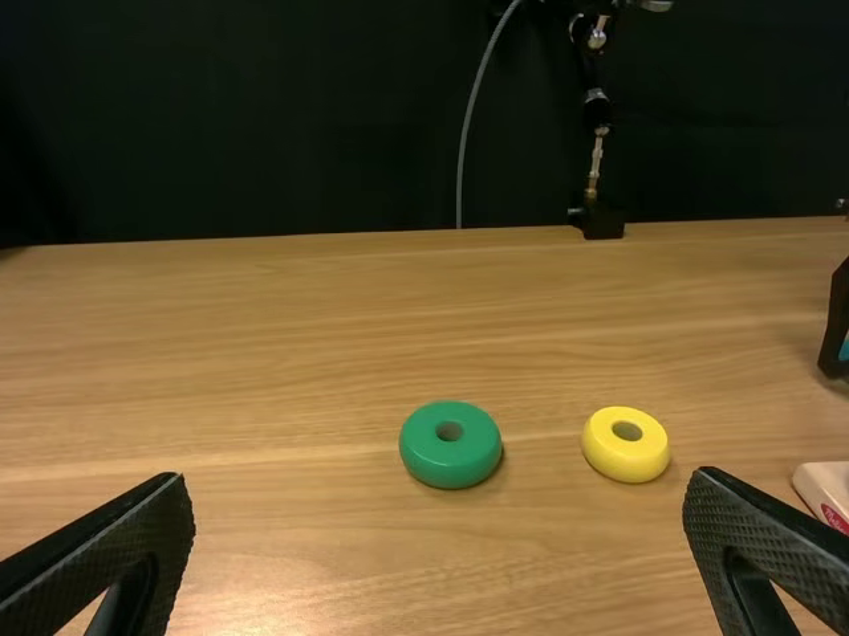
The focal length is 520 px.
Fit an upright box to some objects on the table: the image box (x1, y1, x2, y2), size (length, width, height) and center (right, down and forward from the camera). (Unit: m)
yellow ring: [581, 407, 670, 484]; [0.044, 0.040, 0.020]; [0.111, 0.075, 0.292] m
green ring: [399, 401, 503, 489]; [0.054, 0.052, 0.020]; [0.013, 0.074, 0.293] m

